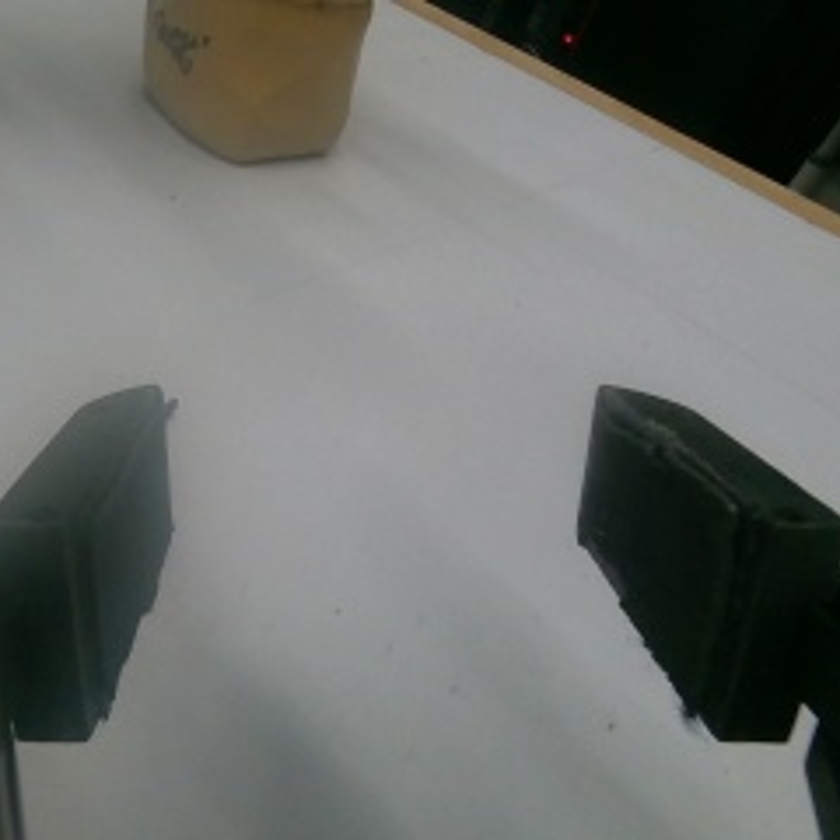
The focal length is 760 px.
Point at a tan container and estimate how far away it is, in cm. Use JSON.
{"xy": [250, 61], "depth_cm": 25.1}
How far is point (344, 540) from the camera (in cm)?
16.5
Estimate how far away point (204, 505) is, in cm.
16.4
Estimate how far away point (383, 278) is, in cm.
24.3
